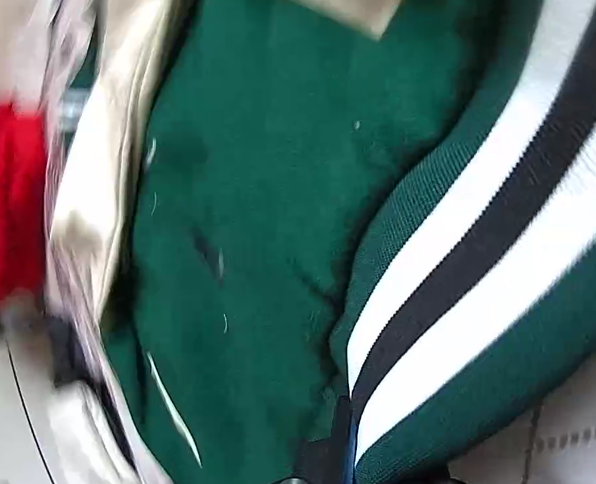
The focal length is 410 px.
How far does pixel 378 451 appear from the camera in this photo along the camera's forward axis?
3.06 inches

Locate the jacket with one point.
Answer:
(253,201)

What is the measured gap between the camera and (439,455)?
71mm

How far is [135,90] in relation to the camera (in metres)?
0.308

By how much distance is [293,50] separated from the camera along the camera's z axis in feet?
0.605

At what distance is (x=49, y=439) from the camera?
0.687 meters
